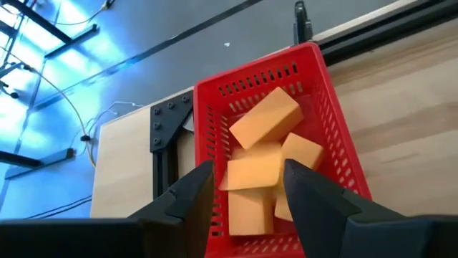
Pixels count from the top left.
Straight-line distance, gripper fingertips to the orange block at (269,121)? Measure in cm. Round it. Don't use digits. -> Ten centimetres.
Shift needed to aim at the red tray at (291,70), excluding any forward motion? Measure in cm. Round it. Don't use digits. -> Four centimetres right / four centimetres up.
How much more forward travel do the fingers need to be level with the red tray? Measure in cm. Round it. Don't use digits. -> Eleven centimetres.
